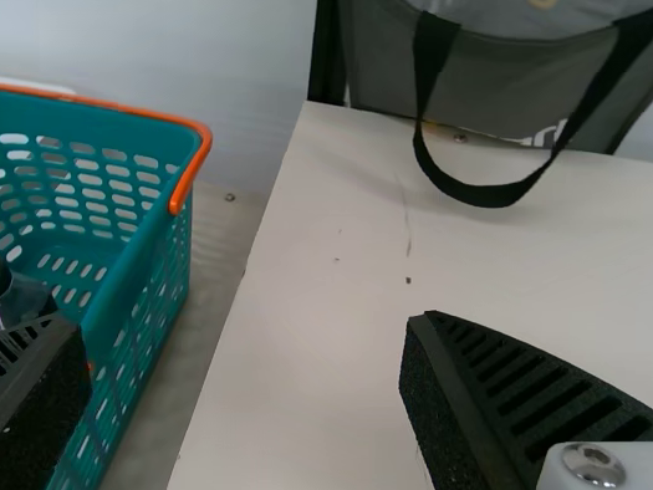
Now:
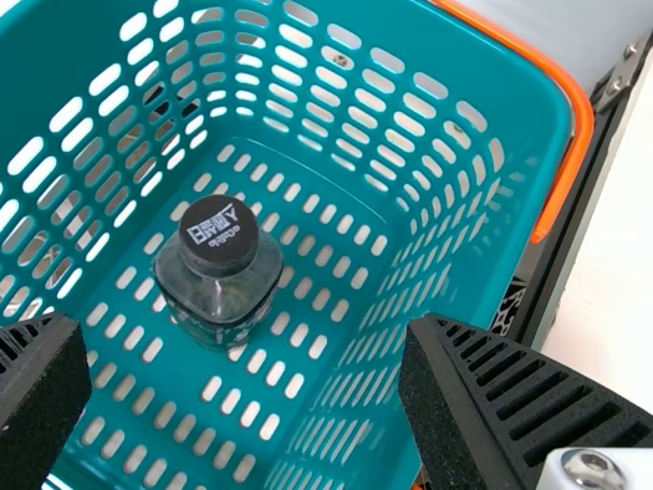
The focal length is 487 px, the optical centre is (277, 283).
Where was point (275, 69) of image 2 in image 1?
[53, 185]
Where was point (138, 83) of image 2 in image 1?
out of view
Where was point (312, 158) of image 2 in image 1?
[110, 245]
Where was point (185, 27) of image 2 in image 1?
out of view
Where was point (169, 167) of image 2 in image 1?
out of view
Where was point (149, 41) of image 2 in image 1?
out of view
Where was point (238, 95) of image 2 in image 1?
[37, 214]
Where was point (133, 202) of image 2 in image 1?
out of view
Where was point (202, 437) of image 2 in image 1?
hidden
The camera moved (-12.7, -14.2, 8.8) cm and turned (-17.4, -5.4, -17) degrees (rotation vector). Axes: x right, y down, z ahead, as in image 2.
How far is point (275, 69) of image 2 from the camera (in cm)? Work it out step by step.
Match in image 1: (53, 185)
Lens distortion: small
Corrected for the turn = (53, 185) rotated by (17.4, 5.4, 17) degrees = (145, -39)
Parallax in x = 145 - 275 = -130 px
Pixels from centre = 145 - 277 = -132 px
Depth = (focal length * move right - pixels from centre * move ahead) / parallax = (487 * (-12.7) - (-132) * 8.8) / (-130) = (-6184.9 - (-1161.6)) / (-130) = -5023.3 / (-130) = 38.6 cm
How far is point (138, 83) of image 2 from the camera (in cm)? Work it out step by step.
Match in image 1: out of view, so can't triangulate
Estimated depth ~ 32.0 cm
